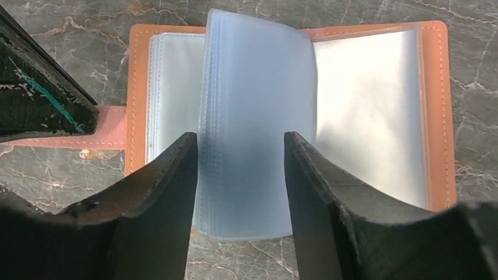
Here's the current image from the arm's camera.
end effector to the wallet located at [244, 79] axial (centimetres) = 2.5
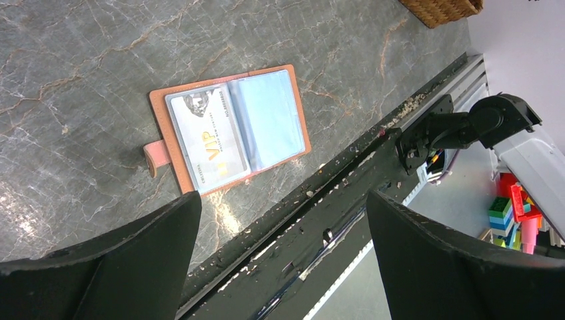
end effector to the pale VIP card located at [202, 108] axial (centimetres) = 12.7
